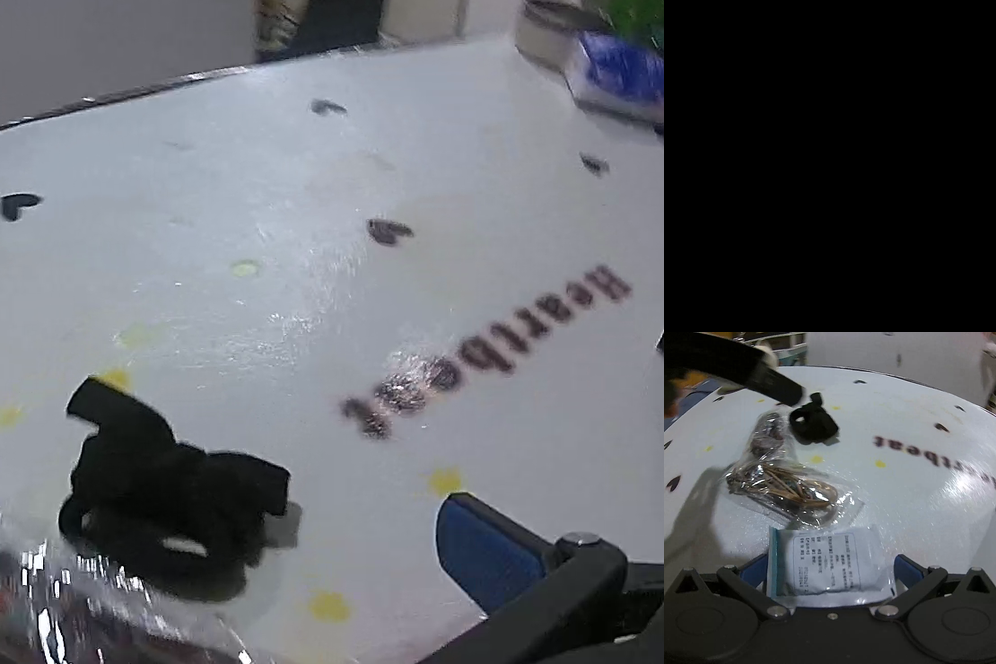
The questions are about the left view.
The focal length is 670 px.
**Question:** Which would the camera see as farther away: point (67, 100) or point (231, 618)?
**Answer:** point (67, 100)

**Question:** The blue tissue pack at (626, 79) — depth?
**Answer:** approximately 0.578 metres

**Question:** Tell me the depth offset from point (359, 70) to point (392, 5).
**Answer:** approximately 1.708 metres

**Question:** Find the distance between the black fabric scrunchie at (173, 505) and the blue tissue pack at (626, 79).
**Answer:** approximately 0.585 metres

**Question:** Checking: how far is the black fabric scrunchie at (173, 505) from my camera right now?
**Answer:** approximately 0.216 metres

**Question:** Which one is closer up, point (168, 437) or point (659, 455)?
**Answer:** point (168, 437)

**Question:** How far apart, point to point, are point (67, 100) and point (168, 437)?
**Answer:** approximately 0.999 metres

